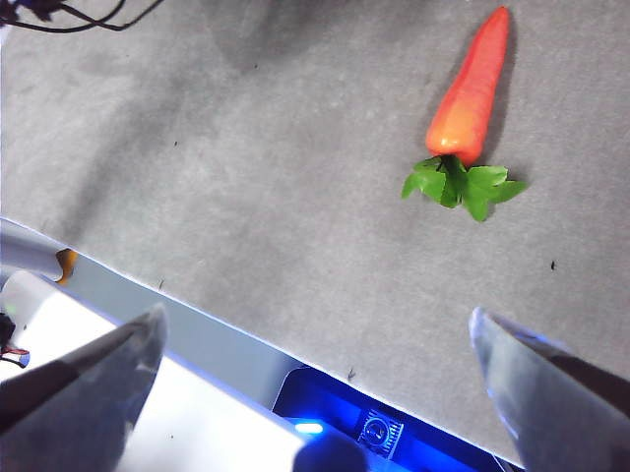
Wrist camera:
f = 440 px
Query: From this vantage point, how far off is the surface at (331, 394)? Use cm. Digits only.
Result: 98.2
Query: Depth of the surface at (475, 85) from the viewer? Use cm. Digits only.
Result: 32.9
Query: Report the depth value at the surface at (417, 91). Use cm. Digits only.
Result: 38.6
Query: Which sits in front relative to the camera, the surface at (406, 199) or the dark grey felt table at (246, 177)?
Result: surface at (406, 199)
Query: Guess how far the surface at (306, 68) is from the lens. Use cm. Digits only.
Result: 44.8
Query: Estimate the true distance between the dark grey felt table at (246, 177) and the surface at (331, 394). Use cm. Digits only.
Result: 68.6
